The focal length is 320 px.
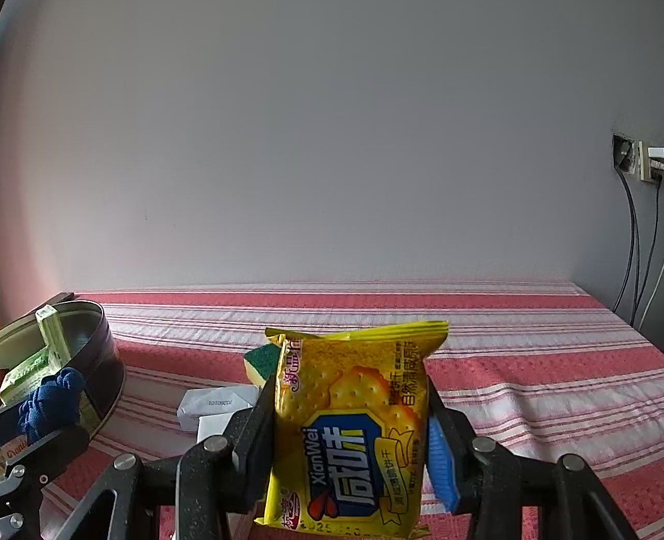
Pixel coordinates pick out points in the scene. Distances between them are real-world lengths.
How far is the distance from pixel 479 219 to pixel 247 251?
1.220ft

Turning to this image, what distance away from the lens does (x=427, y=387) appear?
0.090 m

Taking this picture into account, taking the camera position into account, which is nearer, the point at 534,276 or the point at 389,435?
the point at 389,435

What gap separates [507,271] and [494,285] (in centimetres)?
4.3

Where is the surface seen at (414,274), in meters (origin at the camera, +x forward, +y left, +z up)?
(0.488, -0.130, -0.006)

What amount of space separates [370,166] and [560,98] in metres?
0.361

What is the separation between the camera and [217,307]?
1.421 ft

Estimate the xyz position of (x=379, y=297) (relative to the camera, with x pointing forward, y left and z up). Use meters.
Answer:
(0.437, -0.066, -0.038)

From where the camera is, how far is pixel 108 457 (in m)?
0.166

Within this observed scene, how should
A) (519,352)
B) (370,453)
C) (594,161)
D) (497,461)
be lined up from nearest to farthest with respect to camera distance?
(497,461) → (370,453) → (519,352) → (594,161)

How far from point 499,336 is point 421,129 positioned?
0.308m

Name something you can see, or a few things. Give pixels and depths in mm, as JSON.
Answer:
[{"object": "blue label", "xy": [351, 425], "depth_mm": 86}]

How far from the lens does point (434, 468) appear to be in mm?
74

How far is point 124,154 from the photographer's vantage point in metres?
0.463

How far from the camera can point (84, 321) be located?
0.989 ft

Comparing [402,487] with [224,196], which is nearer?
[402,487]

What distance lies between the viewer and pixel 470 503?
2.13 inches

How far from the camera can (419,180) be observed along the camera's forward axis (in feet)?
1.462
